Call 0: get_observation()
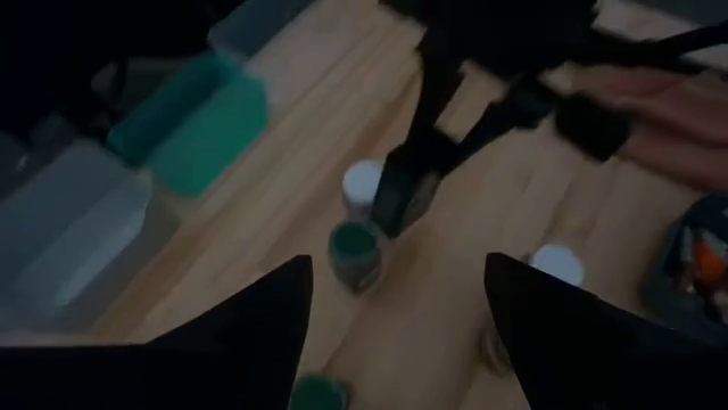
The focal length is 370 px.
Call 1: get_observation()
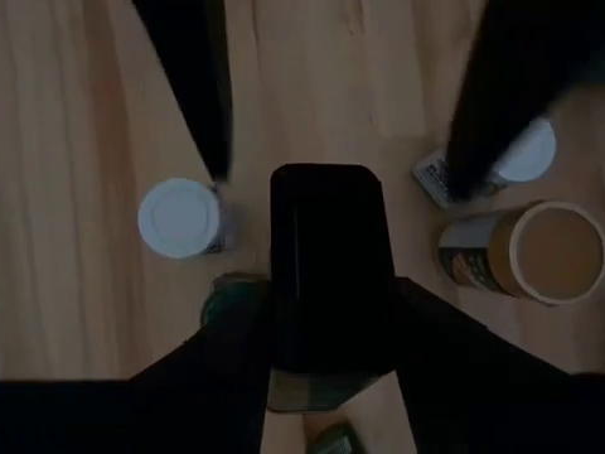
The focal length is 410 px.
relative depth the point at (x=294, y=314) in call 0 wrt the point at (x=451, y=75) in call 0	-173 millimetres
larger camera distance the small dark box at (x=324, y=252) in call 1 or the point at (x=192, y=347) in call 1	the small dark box at (x=324, y=252) in call 1
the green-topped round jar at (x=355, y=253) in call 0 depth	343 millimetres
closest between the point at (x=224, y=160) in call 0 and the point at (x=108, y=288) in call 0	the point at (x=108, y=288) in call 0
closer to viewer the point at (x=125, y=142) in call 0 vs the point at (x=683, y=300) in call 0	the point at (x=683, y=300) in call 0
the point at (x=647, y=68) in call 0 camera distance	526 millimetres
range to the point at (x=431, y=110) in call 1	345 millimetres
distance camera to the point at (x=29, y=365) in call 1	312 millimetres
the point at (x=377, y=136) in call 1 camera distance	341 millimetres
